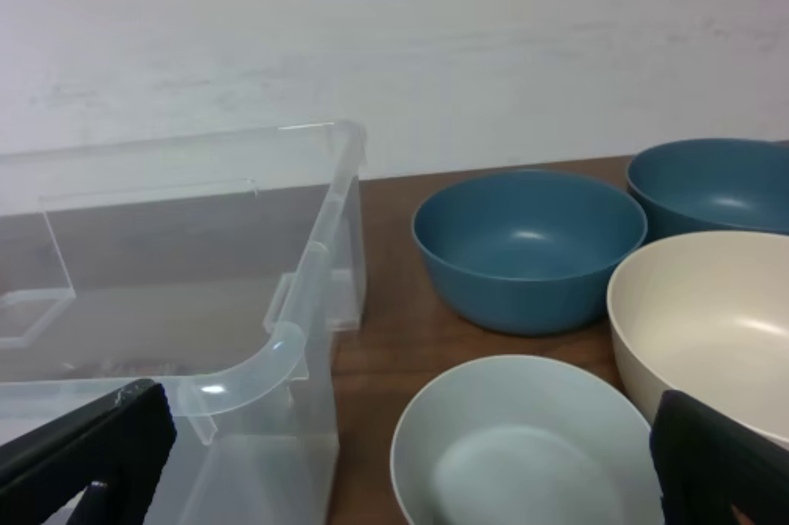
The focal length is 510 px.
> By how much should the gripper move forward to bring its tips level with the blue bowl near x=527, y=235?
13.3 inches forward.
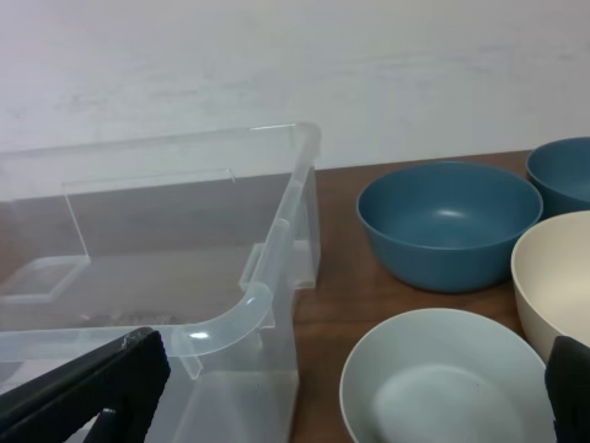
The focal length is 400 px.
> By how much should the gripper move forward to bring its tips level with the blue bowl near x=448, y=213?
13.3 inches forward.
